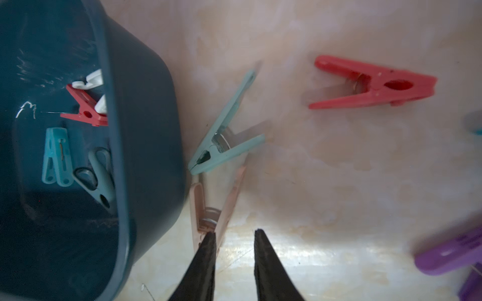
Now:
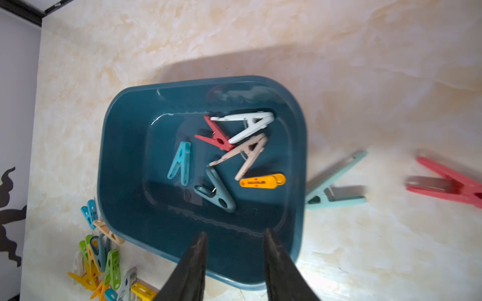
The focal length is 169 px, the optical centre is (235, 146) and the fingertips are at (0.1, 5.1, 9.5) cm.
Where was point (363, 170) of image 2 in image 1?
[260, 100]
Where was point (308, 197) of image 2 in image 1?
[195, 156]
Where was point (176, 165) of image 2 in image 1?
[49, 162]
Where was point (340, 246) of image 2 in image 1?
[251, 211]
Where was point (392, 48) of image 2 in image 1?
out of view
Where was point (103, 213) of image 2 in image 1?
out of view
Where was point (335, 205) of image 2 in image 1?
[228, 156]
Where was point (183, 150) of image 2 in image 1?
[53, 140]
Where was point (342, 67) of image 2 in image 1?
out of view
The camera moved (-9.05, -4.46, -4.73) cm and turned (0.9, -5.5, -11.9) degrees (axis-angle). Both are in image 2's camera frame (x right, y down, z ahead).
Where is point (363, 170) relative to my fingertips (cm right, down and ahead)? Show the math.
Same point in image 1: (260, 100)
Lens distortion: small
Corrected for the turn = (260, 100) rotated by (-0.9, 5.5, 11.9) degrees = (286, 110)
Disparity in x = 286 − 363 = -77 px
Pixels from centre = 286 − 235 = 51 px
Depth = (focal length × move right − pixels from centre × move ahead) / disparity = (169 × (-9.05) − 51 × (-4.73)) / (-77) = (-1529.45 − (-241.23)) / (-77) = -1288.22 / (-77) = 16.7 cm
Right of the camera ≈ 12.6 cm
Down from the camera ≈ 2.2 cm
Offset = (right, down, depth) − fingertips = (12.6, 2.2, 16.7) − (0.1, 5.1, 9.5) = (12.5, -2.9, 7.2) cm
Is that point where the fingertips would close? no
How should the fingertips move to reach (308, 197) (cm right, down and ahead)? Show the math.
Same point in image 1: (195, 156)
Lens distortion: small
Corrected for the turn = (195, 156) rotated by (-0.9, 5.5, 11.9) degrees = (210, 152)
Disparity in x = 210 − 308 = -98 px
Pixels from centre = 210 − 235 = -25 px
Depth = (focal length × move right − pixels from centre × move ahead) / disparity = (169 × (-9.05) − (-25) × (-4.73)) / (-98) = (-1529.45 − 118.25) / (-98) = -1647.7 / (-98) = 16.8 cm
Right of the camera ≈ 7.2 cm
Down from the camera ≈ 4.7 cm
Offset = (right, down, depth) − fingertips = (7.2, 4.7, 16.8) − (0.1, 5.1, 9.5) = (7.1, -0.4, 7.3) cm
Is that point where the fingertips would close? no
